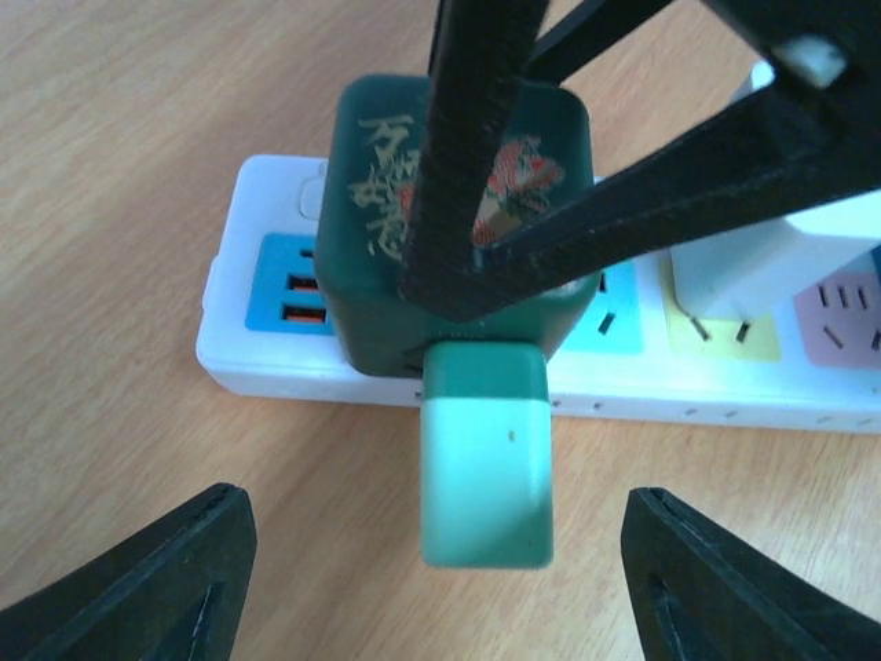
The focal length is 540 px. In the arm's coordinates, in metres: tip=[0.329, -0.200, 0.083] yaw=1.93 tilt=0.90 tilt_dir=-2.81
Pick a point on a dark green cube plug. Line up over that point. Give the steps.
Dark green cube plug: pixel (379, 207)
Where the gripper would land: (438, 522)
Error right in the picture ≈ -0.013 m
Error up in the picture ≈ 0.056 m
Picture right, in the arm's axes = (cos(yaw), sin(yaw)) = (cos(1.93), sin(1.93)) = (-0.352, 0.936)
Picture up, in the arm's axes = (-sin(yaw), cos(yaw)) = (-0.936, -0.352)
Move = error right × picture right + error up × picture up = -0.013 × (-0.352, 0.936) + 0.056 × (-0.936, -0.352) = (-0.048, -0.032) m
Goal = tip + move = (0.329, -0.200) + (-0.048, -0.032) = (0.281, -0.232) m
Length of the move = √((-0.048)² + (-0.032)²) = 0.058 m
Lined up to begin with (within 0.02 m)? 0.058 ≥ 0.02, so no
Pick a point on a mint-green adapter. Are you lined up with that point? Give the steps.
Mint-green adapter: pixel (489, 470)
Where the gripper would land: (438, 522)
Error right in the picture ≈ 0.009 m
Error up in the picture ≈ 0.009 m
Picture right, in the arm's axes = (cos(yaw), sin(yaw)) = (cos(1.93), sin(1.93)) = (-0.352, 0.936)
Picture up, in the arm's axes = (-sin(yaw), cos(yaw)) = (-0.936, -0.352)
Move = error right × picture right + error up × picture up = 0.009 × (-0.352, 0.936) + 0.009 × (-0.936, -0.352) = (-0.012, 0.005) m
Goal = tip + move = (0.329, -0.200) + (-0.012, 0.005) = (0.317, -0.195) m
Length of the move = √((-0.012)² + 0.005²) = 0.013 m
Lined up (within 0.02 m)? 0.013 < 0.02, so yes
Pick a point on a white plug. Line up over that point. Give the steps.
White plug: pixel (771, 263)
Where the gripper would land: (438, 522)
Error right in the picture ≈ 0.080 m
Error up in the picture ≈ 0.061 m
Picture right, in the arm's axes = (cos(yaw), sin(yaw)) = (cos(1.93), sin(1.93)) = (-0.352, 0.936)
Picture up, in the arm's axes = (-sin(yaw), cos(yaw)) = (-0.936, -0.352)
Move = error right × picture right + error up × picture up = 0.080 × (-0.352, 0.936) + 0.061 × (-0.936, -0.352) = (-0.085, 0.053) m
Goal = tip + move = (0.329, -0.200) + (-0.085, 0.053) = (0.244, -0.147) m
Length of the move = √((-0.085)² + 0.053²) = 0.100 m
Lined up to begin with (within 0.02 m)? 0.100 ≥ 0.02, so no
